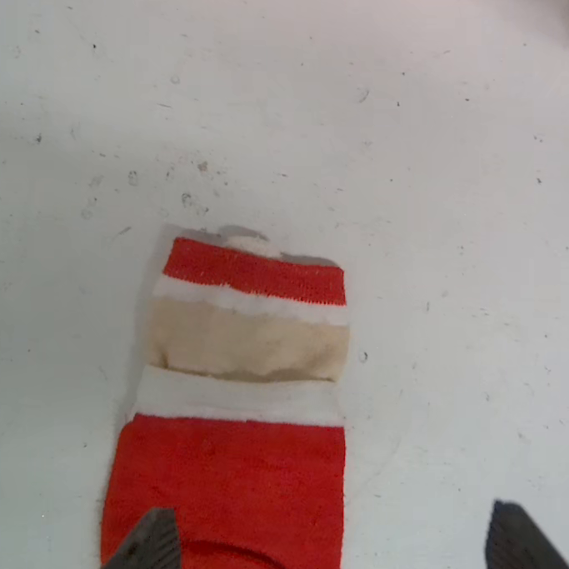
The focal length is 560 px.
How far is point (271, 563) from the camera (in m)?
0.194
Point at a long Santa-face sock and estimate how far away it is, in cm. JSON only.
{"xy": [227, 451], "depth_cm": 19.8}
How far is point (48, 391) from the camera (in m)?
0.193
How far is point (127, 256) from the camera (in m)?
0.213
